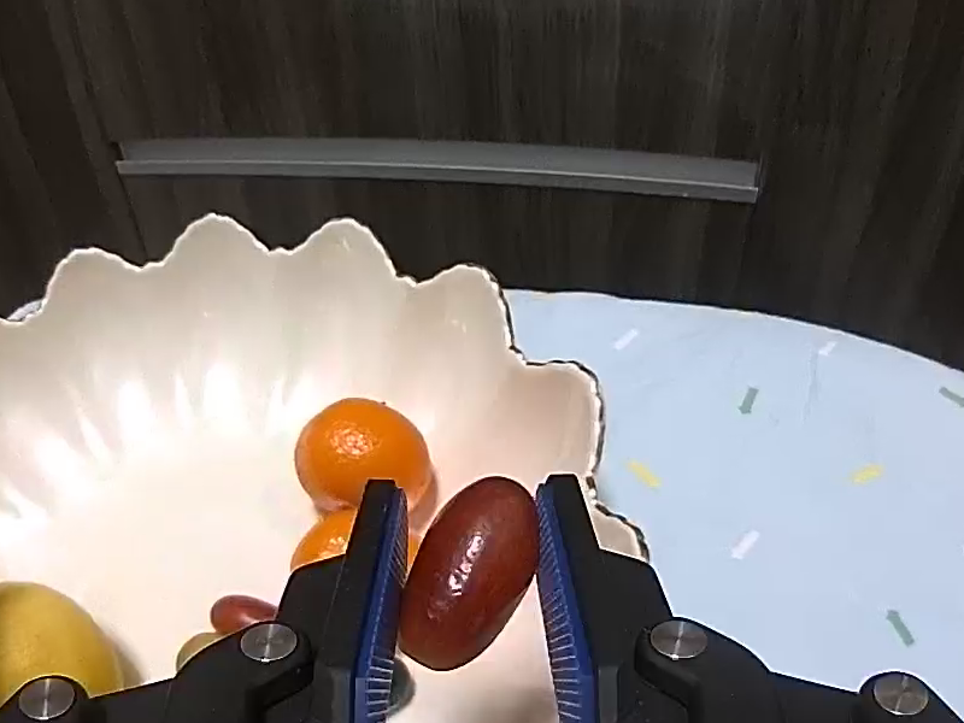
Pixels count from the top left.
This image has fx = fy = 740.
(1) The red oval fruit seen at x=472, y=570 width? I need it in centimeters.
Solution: 1.7 centimeters
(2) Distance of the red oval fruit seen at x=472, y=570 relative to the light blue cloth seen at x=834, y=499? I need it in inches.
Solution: 8.2 inches
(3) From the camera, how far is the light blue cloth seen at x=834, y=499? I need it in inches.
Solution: 10.1 inches
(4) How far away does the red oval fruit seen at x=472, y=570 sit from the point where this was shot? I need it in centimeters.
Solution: 10.6 centimeters
